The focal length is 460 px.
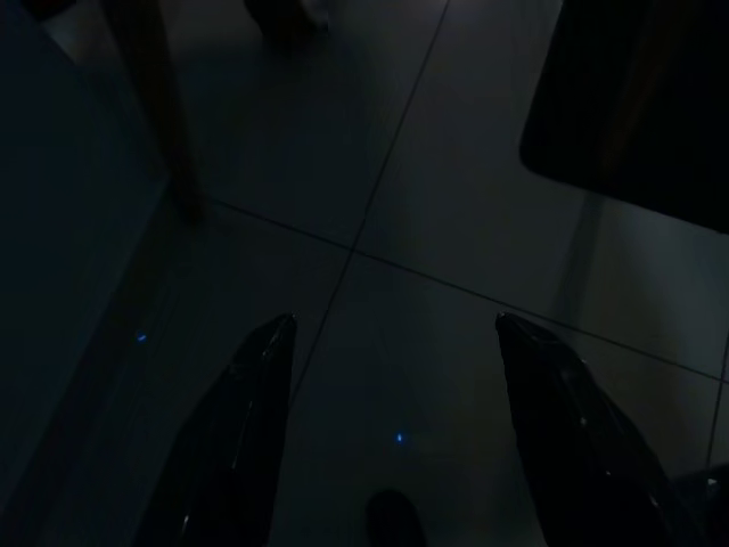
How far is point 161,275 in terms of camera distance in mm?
785

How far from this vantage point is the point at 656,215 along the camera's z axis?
0.774m

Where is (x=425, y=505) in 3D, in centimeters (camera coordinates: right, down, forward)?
(8.4, 32.6, 64.4)

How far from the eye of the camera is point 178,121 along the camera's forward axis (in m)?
0.550

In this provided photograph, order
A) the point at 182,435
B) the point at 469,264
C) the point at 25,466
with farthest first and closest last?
1. the point at 469,264
2. the point at 25,466
3. the point at 182,435

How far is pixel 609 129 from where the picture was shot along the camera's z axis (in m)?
0.712

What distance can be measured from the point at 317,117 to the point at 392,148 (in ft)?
0.493

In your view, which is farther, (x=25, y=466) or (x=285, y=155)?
(x=285, y=155)

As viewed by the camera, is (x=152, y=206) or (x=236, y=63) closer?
(x=152, y=206)

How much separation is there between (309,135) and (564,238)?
47.6 centimetres

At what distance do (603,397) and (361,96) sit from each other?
2.751ft

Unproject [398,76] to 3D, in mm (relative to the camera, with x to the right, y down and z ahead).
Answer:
(59, -361, 845)

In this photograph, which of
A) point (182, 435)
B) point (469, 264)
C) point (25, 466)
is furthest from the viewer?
point (469, 264)

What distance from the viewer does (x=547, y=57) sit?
84.0cm

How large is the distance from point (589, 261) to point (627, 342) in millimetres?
138

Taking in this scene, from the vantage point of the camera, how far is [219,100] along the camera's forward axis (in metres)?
0.852

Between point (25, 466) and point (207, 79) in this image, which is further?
point (207, 79)

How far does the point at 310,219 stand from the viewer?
790mm

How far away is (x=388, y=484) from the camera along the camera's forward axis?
25.73 inches

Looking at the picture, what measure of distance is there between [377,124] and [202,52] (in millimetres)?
372

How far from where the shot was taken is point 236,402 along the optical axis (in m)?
0.078

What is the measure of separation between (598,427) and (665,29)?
0.589 meters

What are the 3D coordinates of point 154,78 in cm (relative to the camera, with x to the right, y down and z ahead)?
(-22.0, -20.3, 47.5)
